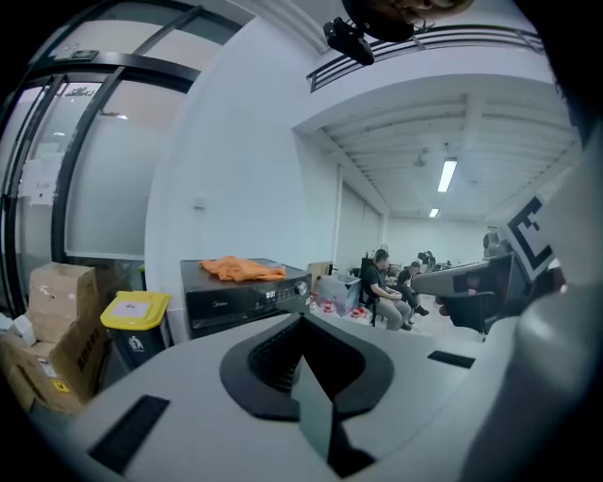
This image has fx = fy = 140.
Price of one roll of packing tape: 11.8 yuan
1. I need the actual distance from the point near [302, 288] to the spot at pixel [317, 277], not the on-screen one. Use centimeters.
141
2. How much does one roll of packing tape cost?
One roll of packing tape costs 11.8 yuan.
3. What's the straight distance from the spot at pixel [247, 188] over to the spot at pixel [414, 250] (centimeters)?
511
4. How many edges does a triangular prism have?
Nine edges.
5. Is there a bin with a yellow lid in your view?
Yes, there is a bin with a yellow lid on the left.
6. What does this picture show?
It is a wide fisheye view of a white-walled indoor space with a dark front-loading appliance, a bin, cardboard boxes by glass doors, and people sitting in the background, with part of a gripper in the foreground.
